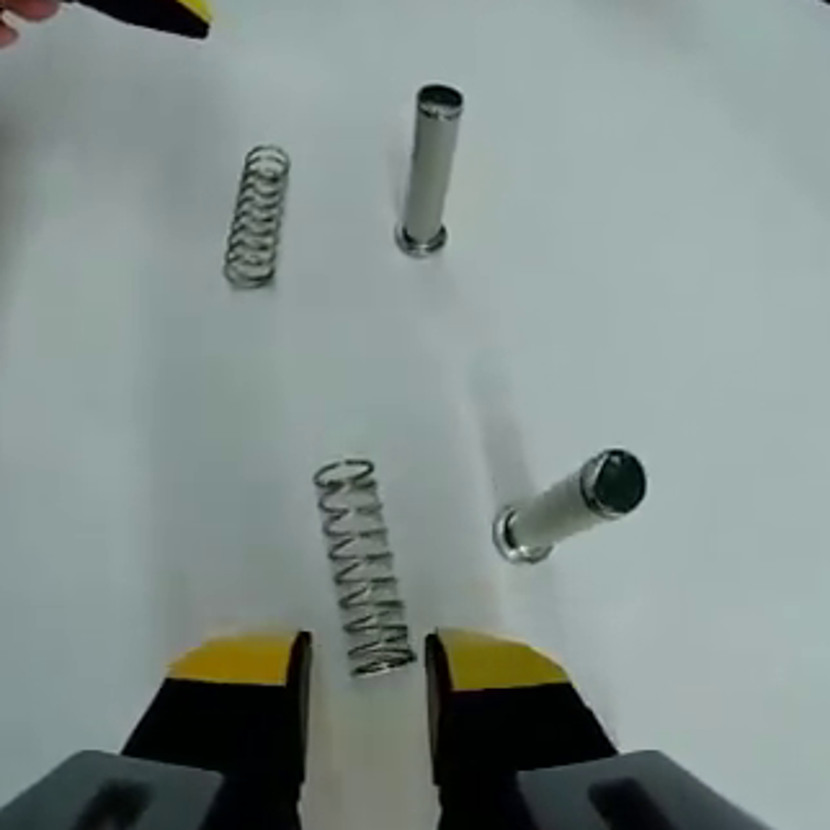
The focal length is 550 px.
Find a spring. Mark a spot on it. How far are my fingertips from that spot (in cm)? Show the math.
Where the fingertips would meet: at (361, 667), depth ≈ 12.5 cm
Spring: at (351, 503), depth ≈ 13.8 cm
Ahead = object depth - fingertip depth = 13.8 - 12.5 = 1.3 cm
Right of the fingertips ≈ -0.2 cm
Down from the fingertips ≈ -4.0 cm
Total distance = sqrt(ahead^2 + right^2 + down^2) = sqrt(1.3^2 + (-0.2)^2 + (-4.0)^2) = 4.2 cm
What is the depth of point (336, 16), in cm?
24.1
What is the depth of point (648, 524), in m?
0.134
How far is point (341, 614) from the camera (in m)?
0.127
